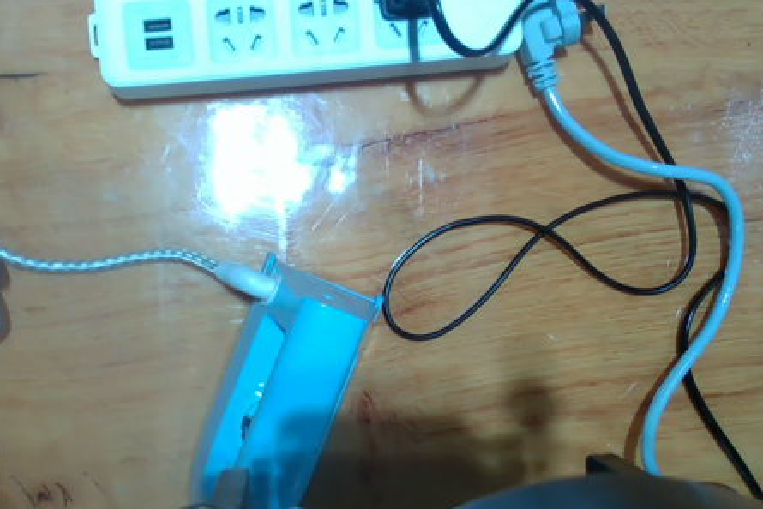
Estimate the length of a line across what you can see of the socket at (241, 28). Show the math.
True span: about 3.3 cm
Opposite edges: (210, 30), (275, 26)
Span in the image = sqrt((275 - 210)^2 + (30 - 26)^2) = 65 px
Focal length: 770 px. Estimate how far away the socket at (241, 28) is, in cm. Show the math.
Depth = focal length * true span / span in the image = 770 * 3.3 / 65 = 39.1 cm
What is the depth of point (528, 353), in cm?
42.7
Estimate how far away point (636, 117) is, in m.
0.423
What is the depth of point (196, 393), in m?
0.428
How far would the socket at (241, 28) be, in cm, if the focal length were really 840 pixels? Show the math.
Depth = focal length * true span / span in the image = 840 * 3.3 / 65 = 42.6 cm
